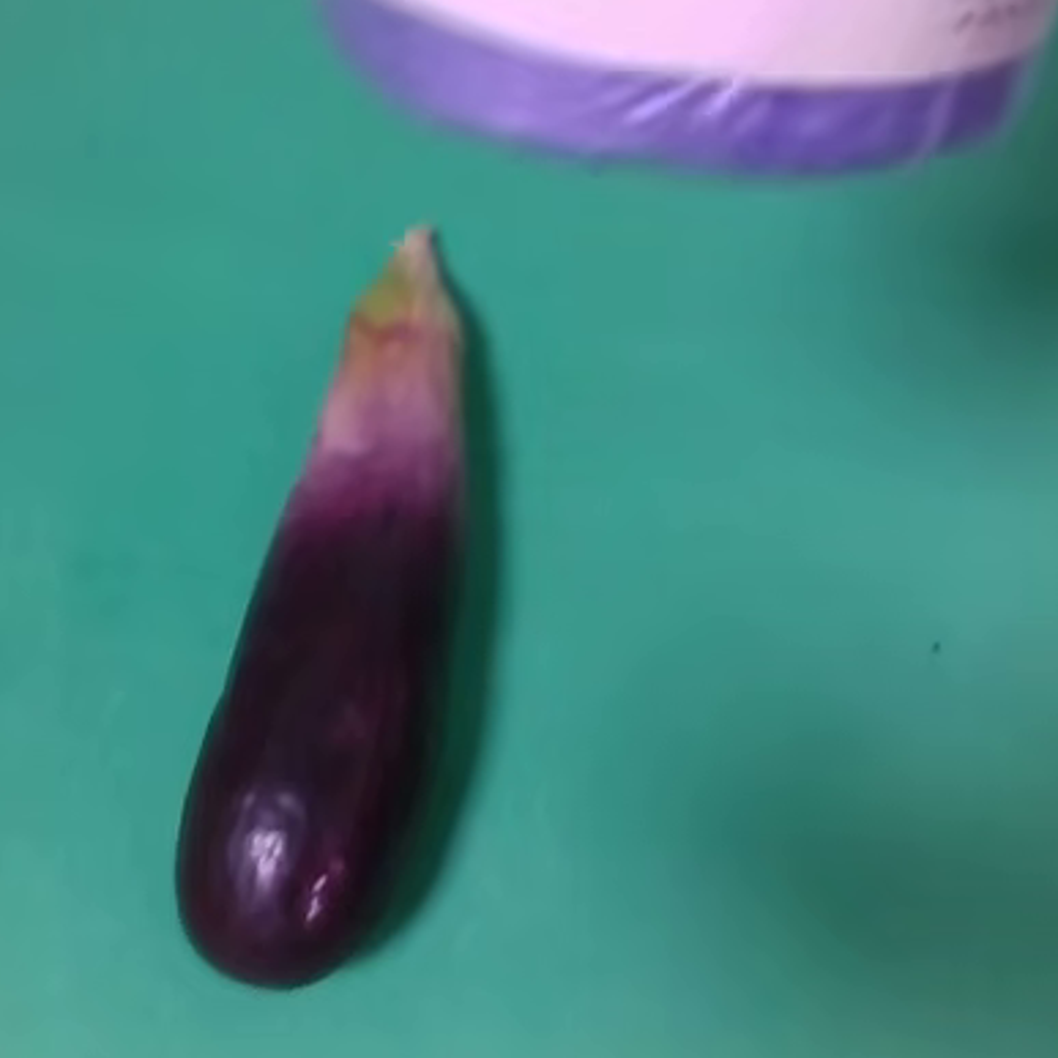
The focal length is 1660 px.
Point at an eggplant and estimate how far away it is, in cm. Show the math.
Pixel: (323, 739)
Edges: (259, 580), (448, 643)
Size in the image = √((448 − 259)² + (643 − 580)²) = 199 px
Actual size ≈ 4.0 cm
Depth = focal length × actual size ÷ size in the image = 1660 × 4.0 ÷ 199 = 33.4 cm
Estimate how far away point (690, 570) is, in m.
0.356
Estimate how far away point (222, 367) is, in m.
0.391
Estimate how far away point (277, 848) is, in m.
0.299
